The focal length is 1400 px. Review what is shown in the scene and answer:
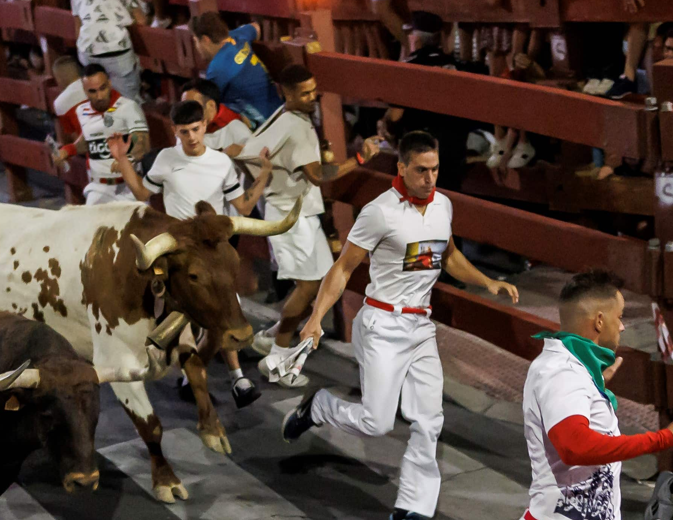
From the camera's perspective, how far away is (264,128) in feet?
31.7

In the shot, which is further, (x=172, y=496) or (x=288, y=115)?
(x=288, y=115)

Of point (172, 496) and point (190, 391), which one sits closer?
point (172, 496)

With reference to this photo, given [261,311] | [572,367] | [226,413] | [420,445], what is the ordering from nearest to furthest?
[572,367]
[420,445]
[226,413]
[261,311]

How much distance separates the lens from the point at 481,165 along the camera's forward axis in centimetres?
1160

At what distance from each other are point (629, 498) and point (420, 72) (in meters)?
3.08

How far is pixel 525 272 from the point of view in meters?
11.2

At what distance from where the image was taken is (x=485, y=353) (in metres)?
9.98

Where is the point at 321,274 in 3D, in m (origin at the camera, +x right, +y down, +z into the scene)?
(-0.11, 0.10, 9.78)

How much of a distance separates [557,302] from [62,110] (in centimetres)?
446

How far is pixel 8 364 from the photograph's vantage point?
7088 millimetres

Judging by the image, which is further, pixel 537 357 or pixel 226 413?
pixel 226 413

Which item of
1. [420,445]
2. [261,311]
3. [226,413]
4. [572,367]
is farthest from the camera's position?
[261,311]

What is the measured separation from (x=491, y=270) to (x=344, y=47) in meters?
2.79

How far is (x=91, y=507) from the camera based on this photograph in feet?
27.0

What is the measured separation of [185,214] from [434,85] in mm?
1820

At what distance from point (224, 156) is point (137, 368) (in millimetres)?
1824

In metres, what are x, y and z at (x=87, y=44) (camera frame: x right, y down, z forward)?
(-2.30, -1.99, 12.90)

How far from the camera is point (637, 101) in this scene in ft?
29.9

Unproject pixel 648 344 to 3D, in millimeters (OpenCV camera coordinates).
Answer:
(2126, 584, 9689)

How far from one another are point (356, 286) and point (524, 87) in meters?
2.51

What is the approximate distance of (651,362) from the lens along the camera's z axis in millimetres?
7736

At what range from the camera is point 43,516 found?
8.15 meters
